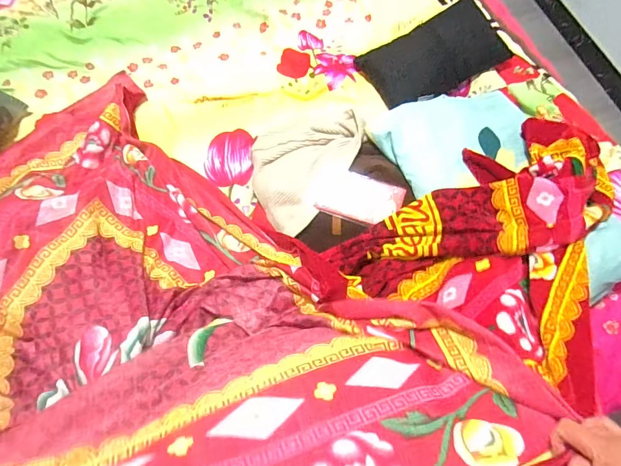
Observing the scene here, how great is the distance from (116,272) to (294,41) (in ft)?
2.441

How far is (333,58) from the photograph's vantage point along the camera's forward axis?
1025mm

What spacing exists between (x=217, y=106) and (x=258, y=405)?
2.527 feet

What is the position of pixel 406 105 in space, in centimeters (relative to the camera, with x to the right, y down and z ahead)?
(21.7, -28.6, 91.4)

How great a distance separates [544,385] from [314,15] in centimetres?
106.8

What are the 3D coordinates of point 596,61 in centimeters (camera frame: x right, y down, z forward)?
(125.8, -75.1, 177.1)

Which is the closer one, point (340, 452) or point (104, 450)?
point (340, 452)

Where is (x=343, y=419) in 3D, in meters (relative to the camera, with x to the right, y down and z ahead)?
(0.040, 0.225, 0.494)

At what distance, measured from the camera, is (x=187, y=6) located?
115.7 cm

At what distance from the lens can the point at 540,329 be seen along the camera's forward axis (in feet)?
1.976

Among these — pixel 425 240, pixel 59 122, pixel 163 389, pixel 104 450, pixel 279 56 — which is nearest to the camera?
pixel 104 450

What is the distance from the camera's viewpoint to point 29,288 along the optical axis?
728mm

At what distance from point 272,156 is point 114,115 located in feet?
1.266

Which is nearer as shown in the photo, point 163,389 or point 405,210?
point 163,389

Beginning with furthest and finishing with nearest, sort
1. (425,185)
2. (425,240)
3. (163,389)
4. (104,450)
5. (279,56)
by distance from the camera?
(279,56) → (425,185) → (425,240) → (163,389) → (104,450)

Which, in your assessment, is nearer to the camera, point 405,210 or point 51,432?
point 51,432

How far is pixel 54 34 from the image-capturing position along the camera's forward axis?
3.568ft

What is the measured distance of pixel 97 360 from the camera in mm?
712

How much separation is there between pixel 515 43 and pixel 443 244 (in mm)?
720

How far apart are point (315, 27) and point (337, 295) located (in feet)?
2.616

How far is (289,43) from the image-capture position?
3.611 ft

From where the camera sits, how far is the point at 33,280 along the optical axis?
733 millimetres

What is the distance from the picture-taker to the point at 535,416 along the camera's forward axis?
1.658 ft
